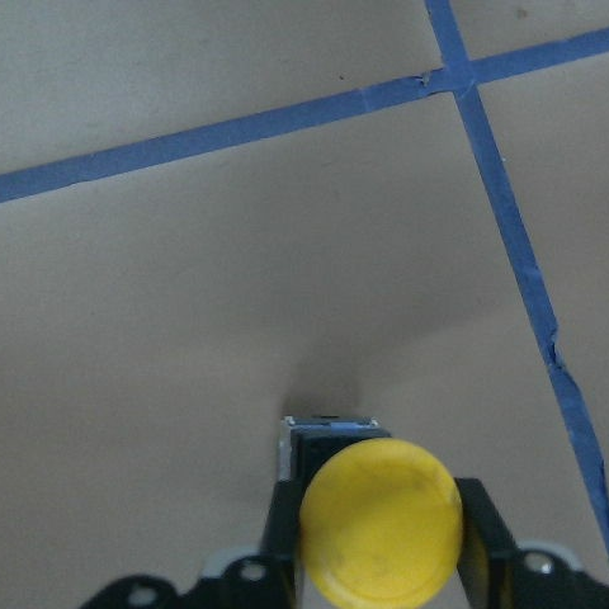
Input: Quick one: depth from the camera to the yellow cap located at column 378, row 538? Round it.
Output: ~13 cm
